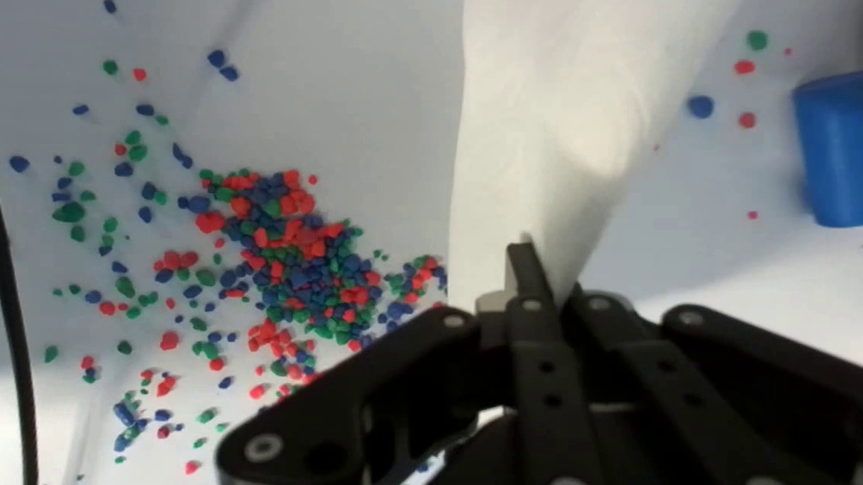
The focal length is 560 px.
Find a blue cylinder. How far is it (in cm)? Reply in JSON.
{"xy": [836, 101], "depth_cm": 23.7}
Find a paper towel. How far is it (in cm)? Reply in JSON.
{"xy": [598, 11], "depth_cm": 14.5}
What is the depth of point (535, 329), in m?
0.117
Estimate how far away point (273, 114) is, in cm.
24.3
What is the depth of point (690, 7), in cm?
14.3
